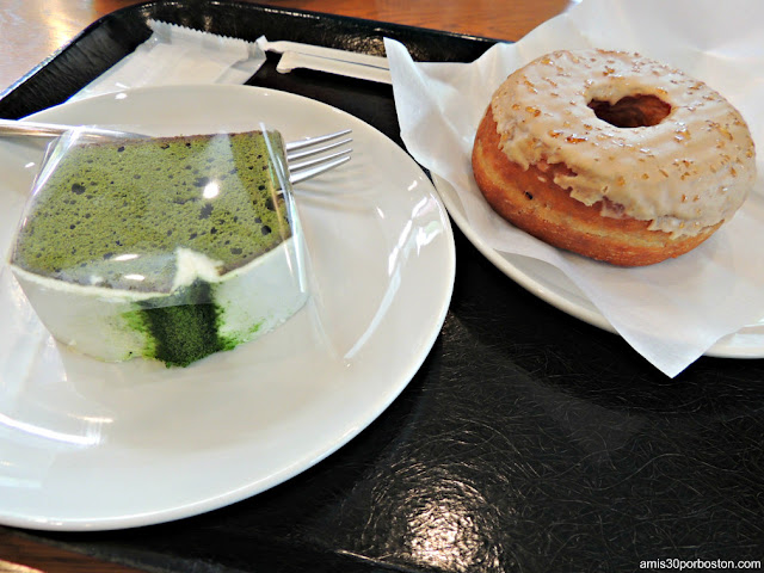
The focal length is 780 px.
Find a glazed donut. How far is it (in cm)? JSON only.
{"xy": [612, 156], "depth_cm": 25.0}
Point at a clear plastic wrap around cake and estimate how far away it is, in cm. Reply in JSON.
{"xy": [162, 244], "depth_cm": 23.3}
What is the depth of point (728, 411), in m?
0.239
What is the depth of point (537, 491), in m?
0.221
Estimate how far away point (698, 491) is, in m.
0.223
